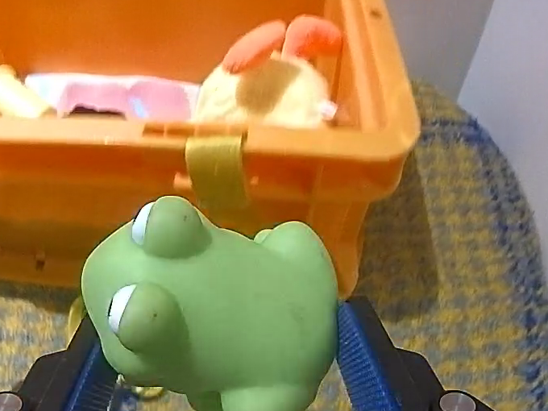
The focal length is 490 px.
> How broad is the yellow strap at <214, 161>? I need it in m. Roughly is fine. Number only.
0.02
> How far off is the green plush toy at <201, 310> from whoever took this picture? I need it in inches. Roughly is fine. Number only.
4
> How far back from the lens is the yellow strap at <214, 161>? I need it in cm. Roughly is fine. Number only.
18
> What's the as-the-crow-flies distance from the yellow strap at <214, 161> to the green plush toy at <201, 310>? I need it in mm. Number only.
90
